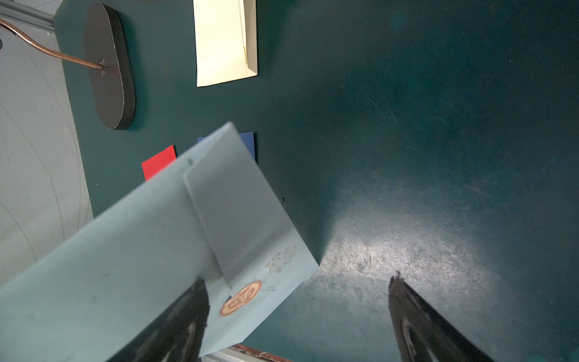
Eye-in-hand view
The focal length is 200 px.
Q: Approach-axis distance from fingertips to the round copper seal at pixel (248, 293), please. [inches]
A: 1.1
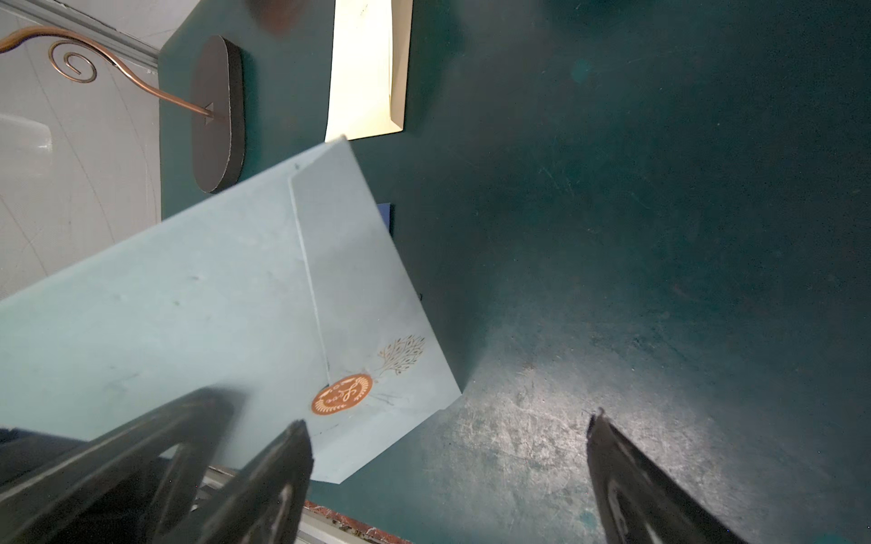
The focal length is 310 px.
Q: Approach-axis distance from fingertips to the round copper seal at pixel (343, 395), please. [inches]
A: 2.0
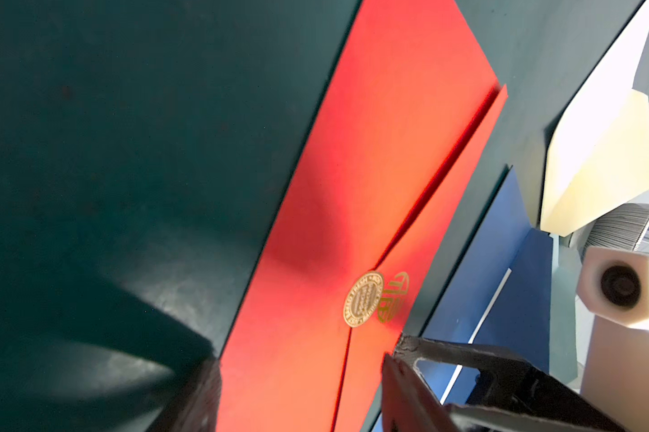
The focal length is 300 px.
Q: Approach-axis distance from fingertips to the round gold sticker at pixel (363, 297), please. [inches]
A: 1.4
